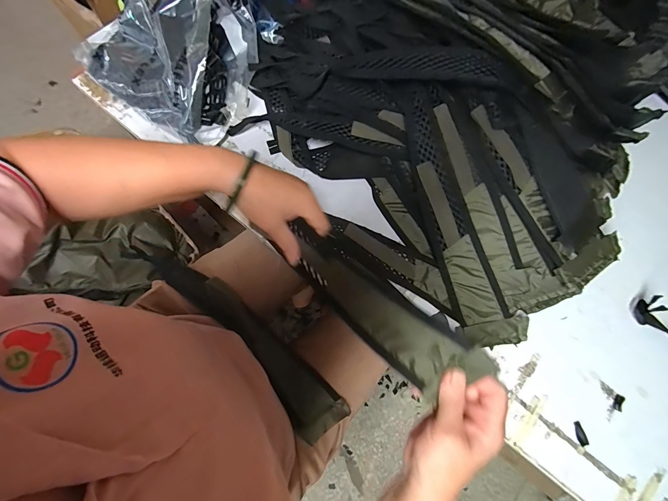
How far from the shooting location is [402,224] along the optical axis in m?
0.51

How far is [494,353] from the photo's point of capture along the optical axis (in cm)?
46.7

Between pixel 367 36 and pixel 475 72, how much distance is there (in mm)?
148

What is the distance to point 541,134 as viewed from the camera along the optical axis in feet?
1.39

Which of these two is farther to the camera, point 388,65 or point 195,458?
point 388,65

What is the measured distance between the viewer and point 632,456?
432 mm

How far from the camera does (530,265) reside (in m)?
0.45

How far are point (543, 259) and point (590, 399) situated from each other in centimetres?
20.8

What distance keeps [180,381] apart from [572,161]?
0.54 metres

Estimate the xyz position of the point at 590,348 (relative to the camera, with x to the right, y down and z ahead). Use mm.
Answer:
(376, 143, 475)

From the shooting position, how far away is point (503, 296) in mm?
465

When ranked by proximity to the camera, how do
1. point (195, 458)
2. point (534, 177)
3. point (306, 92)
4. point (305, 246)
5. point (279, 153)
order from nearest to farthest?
point (195, 458) → point (305, 246) → point (534, 177) → point (306, 92) → point (279, 153)

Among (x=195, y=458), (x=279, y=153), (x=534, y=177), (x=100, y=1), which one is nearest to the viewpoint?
(x=195, y=458)

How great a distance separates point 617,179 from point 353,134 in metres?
0.40

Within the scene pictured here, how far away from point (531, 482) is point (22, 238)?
4.550ft

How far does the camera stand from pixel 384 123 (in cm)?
47.2

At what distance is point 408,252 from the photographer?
0.50 metres

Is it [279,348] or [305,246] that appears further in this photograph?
[279,348]

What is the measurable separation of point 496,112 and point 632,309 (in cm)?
35.6

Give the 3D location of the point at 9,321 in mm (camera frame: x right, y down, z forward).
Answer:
(-203, 45, 205)

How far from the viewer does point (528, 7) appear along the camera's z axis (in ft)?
1.45

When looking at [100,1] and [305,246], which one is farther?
[100,1]

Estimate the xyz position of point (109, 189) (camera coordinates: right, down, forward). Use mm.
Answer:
(-214, -58, 311)
